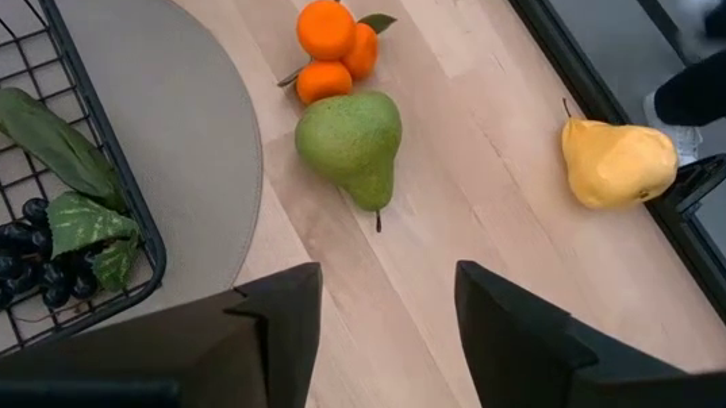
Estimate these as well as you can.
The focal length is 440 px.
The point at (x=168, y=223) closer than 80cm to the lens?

yes

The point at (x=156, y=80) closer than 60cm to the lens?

yes

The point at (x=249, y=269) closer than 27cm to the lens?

no

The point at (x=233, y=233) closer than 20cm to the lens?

no

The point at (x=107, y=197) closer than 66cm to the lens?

yes

